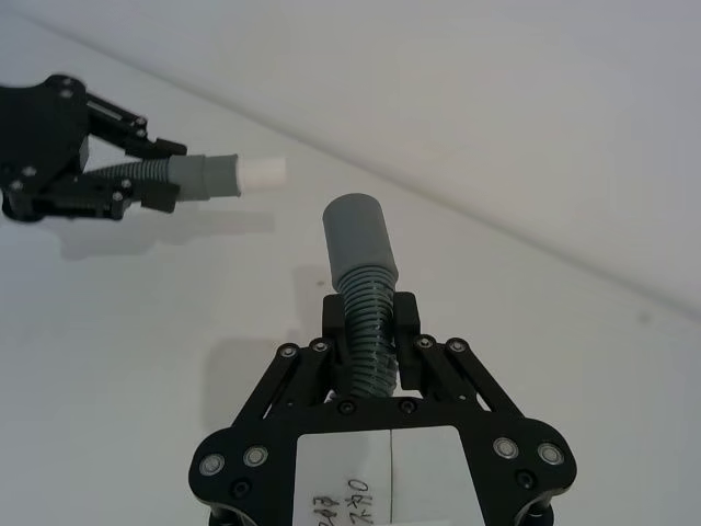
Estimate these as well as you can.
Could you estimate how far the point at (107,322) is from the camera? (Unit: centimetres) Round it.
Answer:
About 24 cm
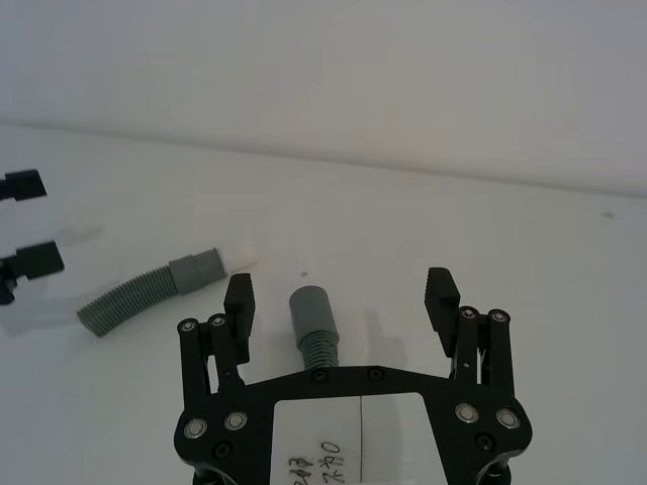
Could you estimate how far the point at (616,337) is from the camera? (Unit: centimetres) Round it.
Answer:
About 27 cm
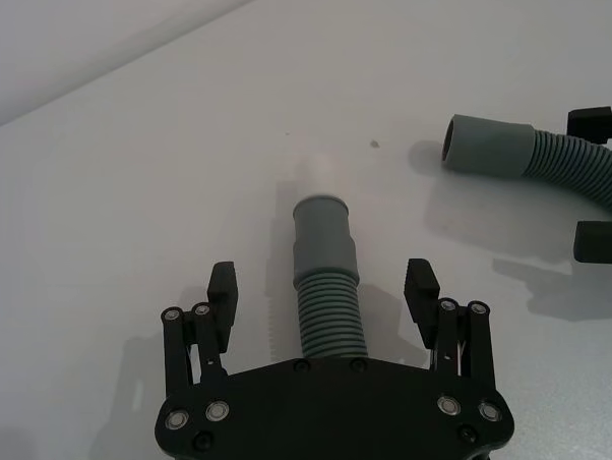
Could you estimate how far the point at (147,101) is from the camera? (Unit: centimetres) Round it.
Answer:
About 19 cm
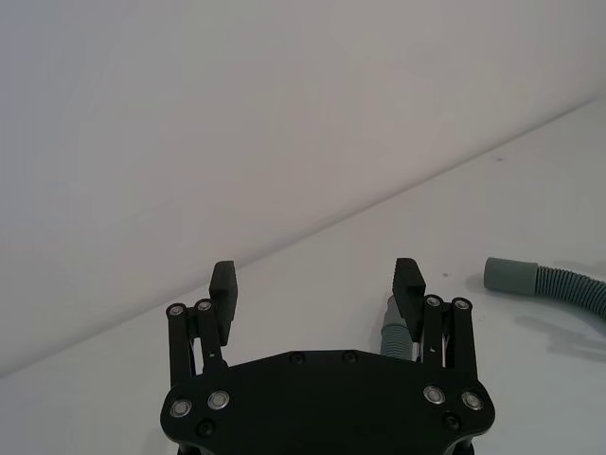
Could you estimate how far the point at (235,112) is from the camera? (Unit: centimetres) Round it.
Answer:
About 36 cm
